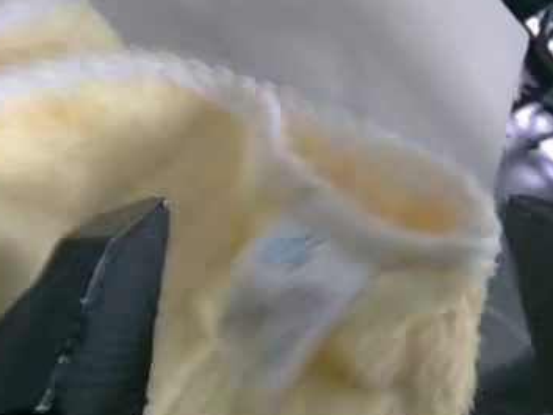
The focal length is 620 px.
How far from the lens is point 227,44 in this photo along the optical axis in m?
0.232

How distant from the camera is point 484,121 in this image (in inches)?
15.47

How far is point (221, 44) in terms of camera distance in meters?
0.228

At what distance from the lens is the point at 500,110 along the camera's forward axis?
42.5cm

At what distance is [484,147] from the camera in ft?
1.220

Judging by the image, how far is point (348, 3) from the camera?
0.329 m

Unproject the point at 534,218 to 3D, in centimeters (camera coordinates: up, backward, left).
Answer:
(-0.2, -9.5, -4.0)

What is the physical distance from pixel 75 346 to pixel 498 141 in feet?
1.221

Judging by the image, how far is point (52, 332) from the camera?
0.214ft

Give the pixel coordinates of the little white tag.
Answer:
(276,285)

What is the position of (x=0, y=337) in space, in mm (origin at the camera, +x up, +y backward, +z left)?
(-14, -66, 29)

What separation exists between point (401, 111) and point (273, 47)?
8.9 cm

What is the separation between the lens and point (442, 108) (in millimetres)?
354
